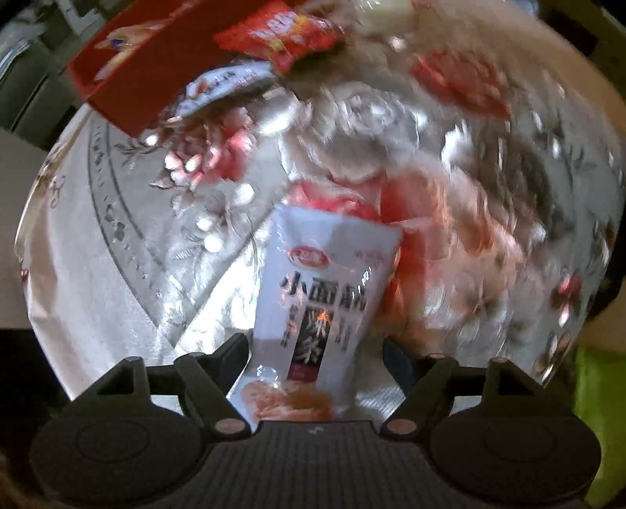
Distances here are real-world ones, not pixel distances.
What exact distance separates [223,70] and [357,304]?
0.681 ft

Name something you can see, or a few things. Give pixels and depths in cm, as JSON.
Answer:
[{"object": "box", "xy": [129, 86], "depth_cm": 15.9}, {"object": "white noodle-snack packet", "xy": [324, 289], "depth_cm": 13.5}, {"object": "red bag", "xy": [282, 35], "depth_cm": 16.5}]

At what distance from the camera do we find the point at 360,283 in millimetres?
136

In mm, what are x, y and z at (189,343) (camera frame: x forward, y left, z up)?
(170, 81, -46)

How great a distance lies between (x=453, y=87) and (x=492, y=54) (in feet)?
0.262

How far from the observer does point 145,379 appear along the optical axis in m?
0.072

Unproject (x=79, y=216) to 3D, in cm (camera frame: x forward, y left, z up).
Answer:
(20.4, 22.3, 5.2)

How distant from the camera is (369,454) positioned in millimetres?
51

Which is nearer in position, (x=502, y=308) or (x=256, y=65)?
(x=502, y=308)

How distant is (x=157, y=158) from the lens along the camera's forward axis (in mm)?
194

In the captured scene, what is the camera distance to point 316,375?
0.135 m

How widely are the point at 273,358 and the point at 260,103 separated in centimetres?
17.5

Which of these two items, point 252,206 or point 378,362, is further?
point 252,206

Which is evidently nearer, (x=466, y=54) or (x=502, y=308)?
(x=502, y=308)

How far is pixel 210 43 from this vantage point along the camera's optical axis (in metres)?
0.182

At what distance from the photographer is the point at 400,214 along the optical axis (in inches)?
6.37

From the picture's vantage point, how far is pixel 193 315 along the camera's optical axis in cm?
17.1

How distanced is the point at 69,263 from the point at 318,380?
0.247 metres
